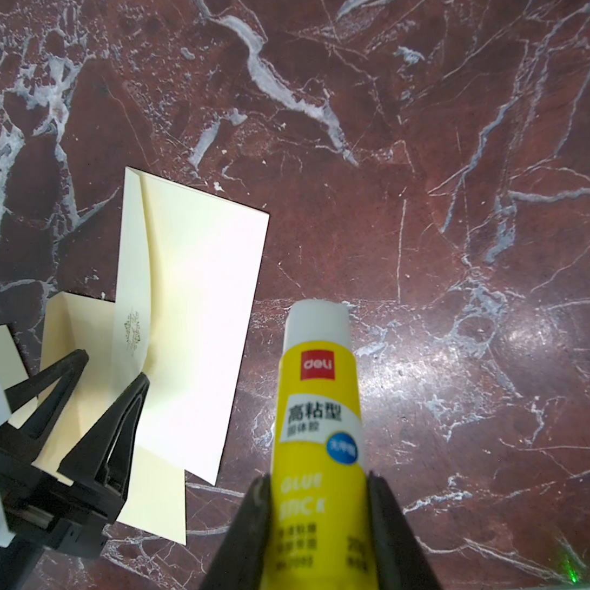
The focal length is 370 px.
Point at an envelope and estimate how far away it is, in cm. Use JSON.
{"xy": [192, 237], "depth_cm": 26.0}
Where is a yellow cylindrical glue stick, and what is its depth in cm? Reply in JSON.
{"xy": [319, 561], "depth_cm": 6.8}
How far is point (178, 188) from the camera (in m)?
0.253
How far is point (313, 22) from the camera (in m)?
0.205
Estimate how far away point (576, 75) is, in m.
0.183
